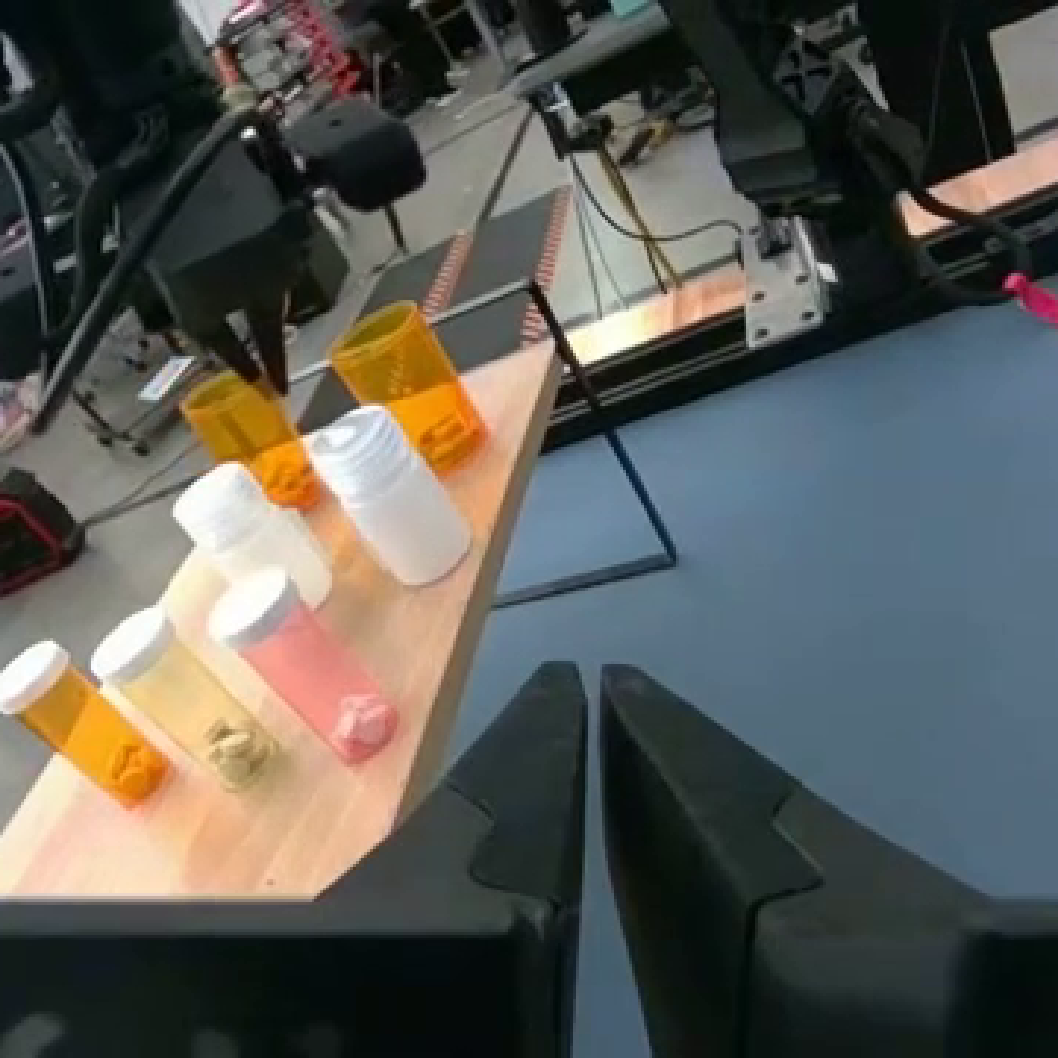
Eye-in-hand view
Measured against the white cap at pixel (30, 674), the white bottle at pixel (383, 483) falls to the right in the image.
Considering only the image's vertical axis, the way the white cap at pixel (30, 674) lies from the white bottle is down.
